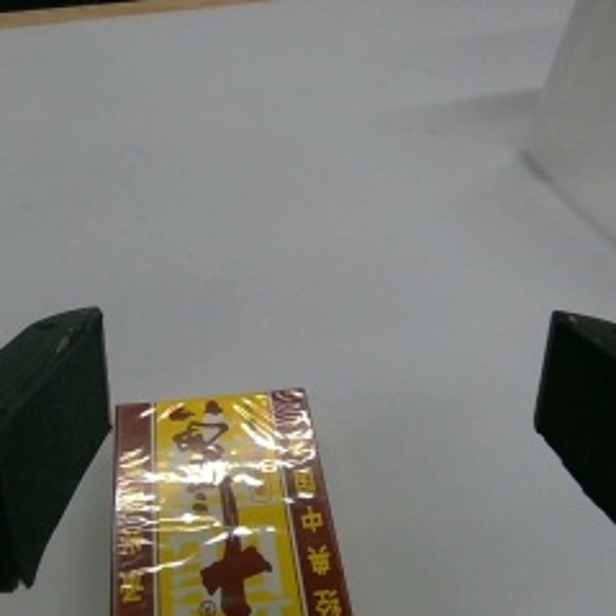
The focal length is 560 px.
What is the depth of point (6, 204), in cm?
25.7
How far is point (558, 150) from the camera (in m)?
0.276
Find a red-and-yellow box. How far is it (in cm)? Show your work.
Location: (227, 542)
Edge pixels: (116, 501), (327, 501)
Size in the image = 327 - 116 = 211 px
Actual size ≈ 5.8 cm
Distance from the camera = focal length · actual size / size in the image = 560 · 5.8 / 211 = 15.4 cm
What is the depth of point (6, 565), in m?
0.069
